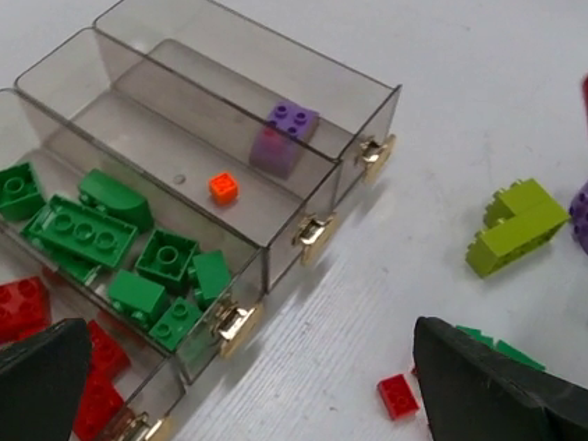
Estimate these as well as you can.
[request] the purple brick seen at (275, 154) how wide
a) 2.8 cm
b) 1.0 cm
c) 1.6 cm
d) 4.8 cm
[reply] a
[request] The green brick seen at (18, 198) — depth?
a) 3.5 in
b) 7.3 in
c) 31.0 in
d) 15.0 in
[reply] d
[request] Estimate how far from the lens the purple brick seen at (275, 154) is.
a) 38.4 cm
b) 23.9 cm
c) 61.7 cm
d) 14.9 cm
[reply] a
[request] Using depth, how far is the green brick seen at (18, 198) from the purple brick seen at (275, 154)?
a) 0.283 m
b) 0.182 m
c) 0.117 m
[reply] b
